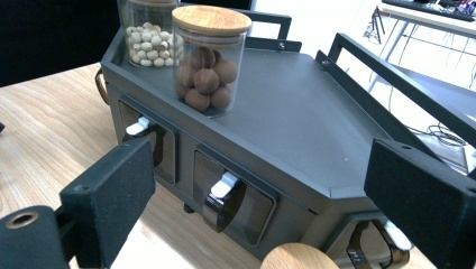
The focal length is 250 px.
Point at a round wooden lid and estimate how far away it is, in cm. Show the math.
Position in the image: (209, 19)
Endpoints: (173, 15), (249, 26)
Size in pixels = sqrt((249 - 173)^2 + (26 - 15)^2) = 77 px
True size ≈ 5.6 cm
Depth = focal length * true size / size in pixels = 250 * 5.6 / 77 = 18.2 cm
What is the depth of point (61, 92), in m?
0.40
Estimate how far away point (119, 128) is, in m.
0.27
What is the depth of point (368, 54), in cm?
26.7
